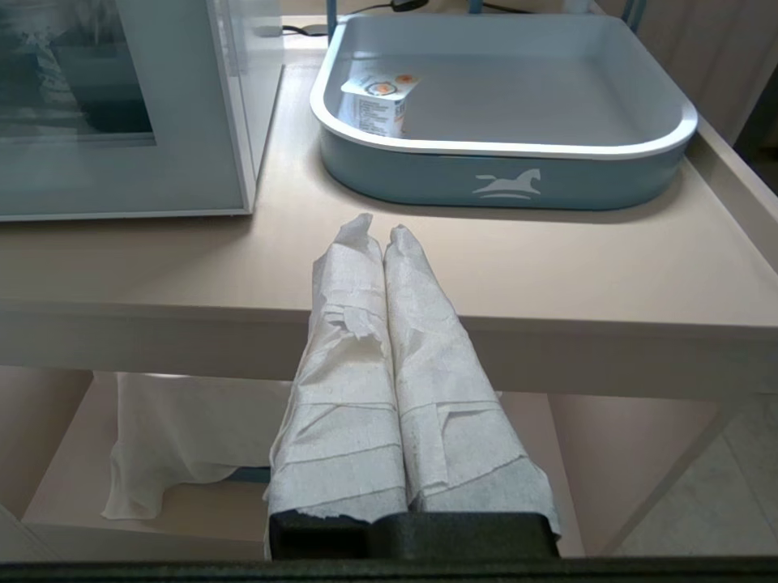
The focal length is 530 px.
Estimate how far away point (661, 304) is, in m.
0.38
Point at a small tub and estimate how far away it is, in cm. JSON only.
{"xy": [550, 118], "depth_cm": 58.2}
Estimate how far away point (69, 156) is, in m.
0.42
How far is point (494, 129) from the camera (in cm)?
57.1
